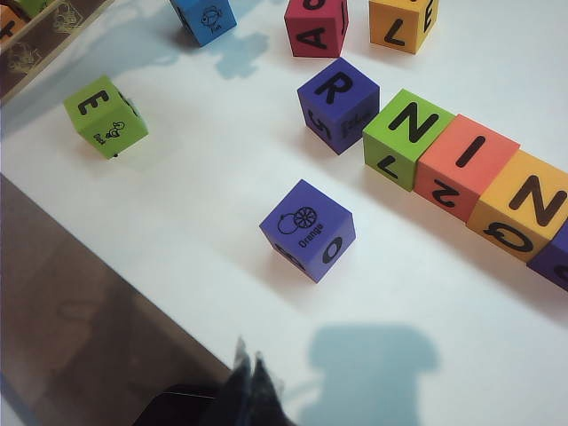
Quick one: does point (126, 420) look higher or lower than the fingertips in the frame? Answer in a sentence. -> In the frame, point (126, 420) appears lower than the fingertips.
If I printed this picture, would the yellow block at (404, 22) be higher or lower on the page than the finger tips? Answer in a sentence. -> In the picture, the yellow block at (404, 22) appears higher than the finger tips.
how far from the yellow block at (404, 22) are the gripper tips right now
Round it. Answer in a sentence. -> The Euclidean distance from the gripper fingertips to the yellow block at (404, 22) is 38 cm.
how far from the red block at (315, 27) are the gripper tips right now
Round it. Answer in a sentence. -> The Euclidean distance from the gripper fingertips to the red block at (315, 27) is 38 cm.
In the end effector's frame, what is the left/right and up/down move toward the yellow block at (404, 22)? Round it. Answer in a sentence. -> The alignment correction needed for the yellow block at (404, 22) in the gripper frame is 11 cm right and 3 cm up.
